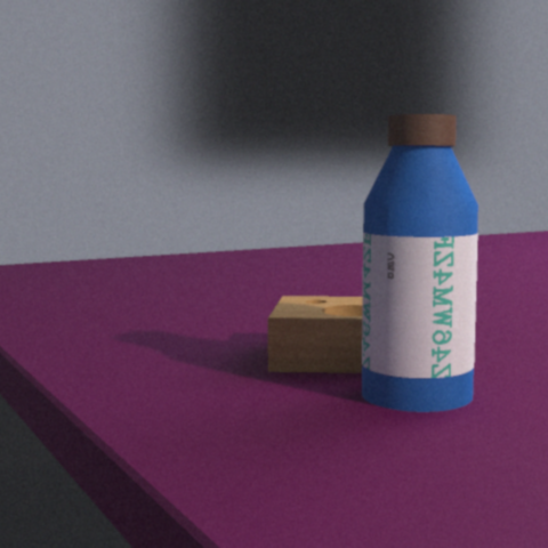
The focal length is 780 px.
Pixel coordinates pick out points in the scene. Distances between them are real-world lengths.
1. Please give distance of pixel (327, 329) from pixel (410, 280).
3 inches.
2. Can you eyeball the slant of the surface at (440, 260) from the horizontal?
90 deg.
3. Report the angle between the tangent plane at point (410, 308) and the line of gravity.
0 deg.
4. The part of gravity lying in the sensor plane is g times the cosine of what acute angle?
8 deg.
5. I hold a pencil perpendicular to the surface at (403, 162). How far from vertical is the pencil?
63 deg.
